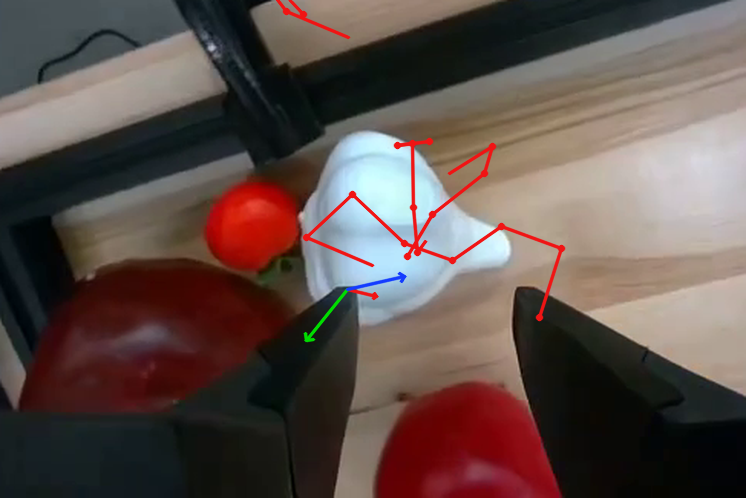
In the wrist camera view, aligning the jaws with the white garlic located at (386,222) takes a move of 0.5 in to the left and 0.4 in up.
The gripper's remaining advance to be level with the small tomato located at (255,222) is 2.3 in.
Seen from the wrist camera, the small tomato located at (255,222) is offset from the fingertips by 2.3 in to the left.
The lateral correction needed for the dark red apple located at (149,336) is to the left.
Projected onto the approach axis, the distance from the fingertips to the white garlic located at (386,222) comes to 1.1 in.
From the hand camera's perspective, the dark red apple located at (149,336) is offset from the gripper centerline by 0.8 in down.
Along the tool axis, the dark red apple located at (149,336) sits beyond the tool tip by 0.9 in.
